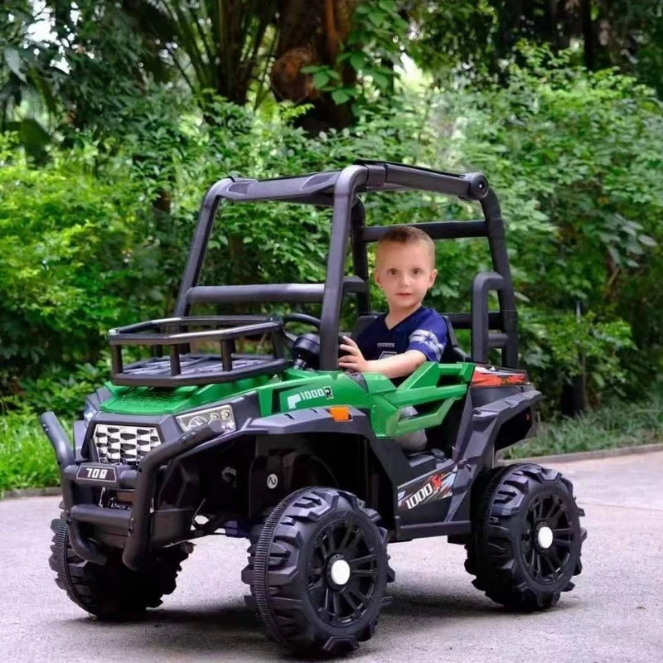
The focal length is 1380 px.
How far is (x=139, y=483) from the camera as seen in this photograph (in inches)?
191

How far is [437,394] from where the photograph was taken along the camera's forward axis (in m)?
5.70

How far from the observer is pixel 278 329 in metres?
5.32

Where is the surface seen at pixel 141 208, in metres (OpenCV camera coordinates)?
(-1.75, -1.13, 12.70)

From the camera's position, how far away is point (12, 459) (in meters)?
10.4

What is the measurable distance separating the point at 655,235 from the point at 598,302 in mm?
918

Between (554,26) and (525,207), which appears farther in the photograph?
(554,26)

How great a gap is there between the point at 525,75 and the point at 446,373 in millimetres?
9220

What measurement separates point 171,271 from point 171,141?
121 centimetres

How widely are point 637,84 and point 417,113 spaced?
14.1 ft

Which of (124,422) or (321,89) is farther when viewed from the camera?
(321,89)

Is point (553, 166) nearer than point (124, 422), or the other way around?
point (124, 422)

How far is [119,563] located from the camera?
569cm

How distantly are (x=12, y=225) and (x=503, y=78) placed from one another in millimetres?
7980

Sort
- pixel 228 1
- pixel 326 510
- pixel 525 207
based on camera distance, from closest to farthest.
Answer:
pixel 326 510 → pixel 525 207 → pixel 228 1

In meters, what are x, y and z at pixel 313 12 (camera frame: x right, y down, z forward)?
(-0.19, -3.41, 14.75)

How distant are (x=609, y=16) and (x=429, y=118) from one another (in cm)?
452

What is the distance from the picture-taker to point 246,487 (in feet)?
17.5

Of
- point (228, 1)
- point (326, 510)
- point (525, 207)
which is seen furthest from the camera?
point (228, 1)

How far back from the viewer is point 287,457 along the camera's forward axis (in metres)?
5.28

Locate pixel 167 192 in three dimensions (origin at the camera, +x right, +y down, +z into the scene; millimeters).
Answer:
(-1535, -1301, 12945)

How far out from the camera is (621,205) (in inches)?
560

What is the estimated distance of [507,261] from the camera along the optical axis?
642 cm
